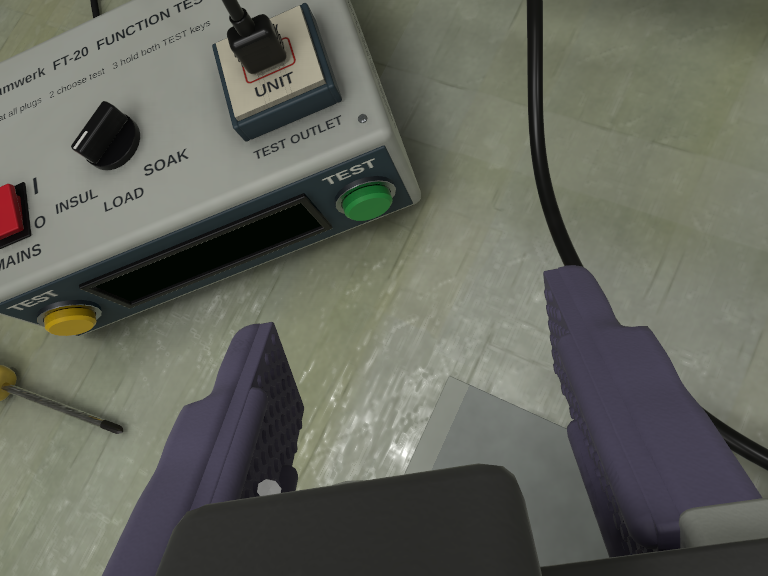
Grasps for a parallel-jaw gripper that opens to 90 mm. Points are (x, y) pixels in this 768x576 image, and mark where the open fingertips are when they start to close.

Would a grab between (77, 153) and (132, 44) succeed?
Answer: No

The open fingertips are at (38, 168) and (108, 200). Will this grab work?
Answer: No

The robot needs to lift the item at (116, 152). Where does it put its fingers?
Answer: [[77, 197], [141, 85]]

